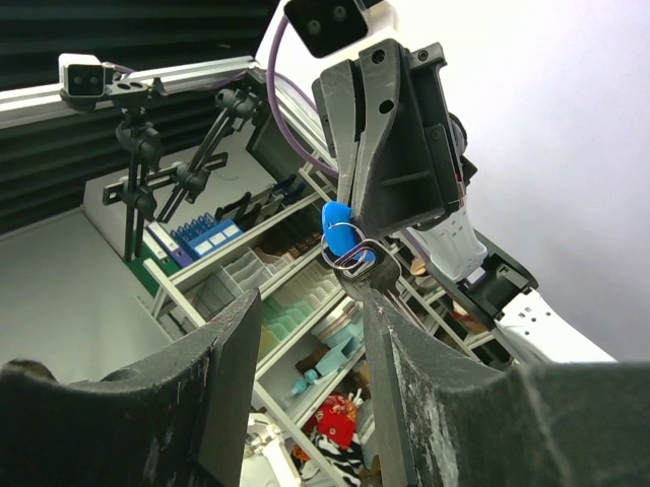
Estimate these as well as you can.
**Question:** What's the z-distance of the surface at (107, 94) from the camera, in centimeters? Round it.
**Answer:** Somewhere near 52 centimeters.

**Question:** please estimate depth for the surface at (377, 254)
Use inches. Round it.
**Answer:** It's 6 inches away.

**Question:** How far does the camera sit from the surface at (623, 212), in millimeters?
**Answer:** It's roughly 569 millimeters from the lens.

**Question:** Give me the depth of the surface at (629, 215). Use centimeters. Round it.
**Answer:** Approximately 57 centimeters.

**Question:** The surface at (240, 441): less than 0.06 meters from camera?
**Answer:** no

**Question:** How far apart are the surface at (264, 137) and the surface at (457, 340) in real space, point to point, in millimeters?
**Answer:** 2331 millimeters or so.

